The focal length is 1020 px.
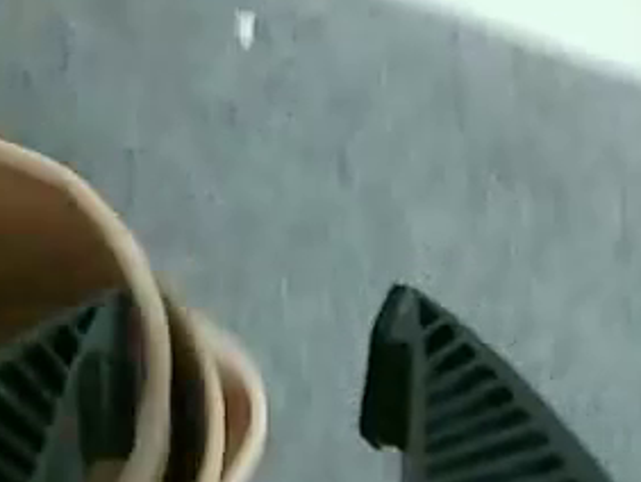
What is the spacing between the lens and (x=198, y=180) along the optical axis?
0.40 meters

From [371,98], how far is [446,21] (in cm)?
5.5

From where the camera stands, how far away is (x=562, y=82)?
17.66 inches

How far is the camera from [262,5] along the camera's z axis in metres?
0.44

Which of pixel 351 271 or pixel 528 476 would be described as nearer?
pixel 528 476

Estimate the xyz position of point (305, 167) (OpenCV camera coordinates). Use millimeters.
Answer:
(-6, -30, 413)

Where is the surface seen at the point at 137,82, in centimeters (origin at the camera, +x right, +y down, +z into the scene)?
(-7.6, -6.5, 41.8)

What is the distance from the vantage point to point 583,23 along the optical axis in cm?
43.2

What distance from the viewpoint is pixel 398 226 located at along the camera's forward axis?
408 mm

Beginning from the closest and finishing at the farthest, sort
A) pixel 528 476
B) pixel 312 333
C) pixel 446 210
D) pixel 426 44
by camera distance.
pixel 528 476, pixel 312 333, pixel 446 210, pixel 426 44

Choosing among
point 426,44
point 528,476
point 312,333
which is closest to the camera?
point 528,476

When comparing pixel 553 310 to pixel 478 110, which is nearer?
pixel 553 310

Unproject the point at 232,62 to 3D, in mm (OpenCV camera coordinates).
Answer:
(-37, -75, 429)

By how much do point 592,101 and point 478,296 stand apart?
0.11 m

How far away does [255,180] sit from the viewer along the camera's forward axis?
1.334 ft

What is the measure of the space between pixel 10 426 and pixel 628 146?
14.85 inches

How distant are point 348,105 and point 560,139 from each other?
88 millimetres

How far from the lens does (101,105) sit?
1.346ft

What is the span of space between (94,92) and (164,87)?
0.03 meters

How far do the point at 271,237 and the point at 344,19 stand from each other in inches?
4.42

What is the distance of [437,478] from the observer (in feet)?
0.33

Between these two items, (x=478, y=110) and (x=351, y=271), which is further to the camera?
(x=478, y=110)

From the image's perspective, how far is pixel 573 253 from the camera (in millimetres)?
415
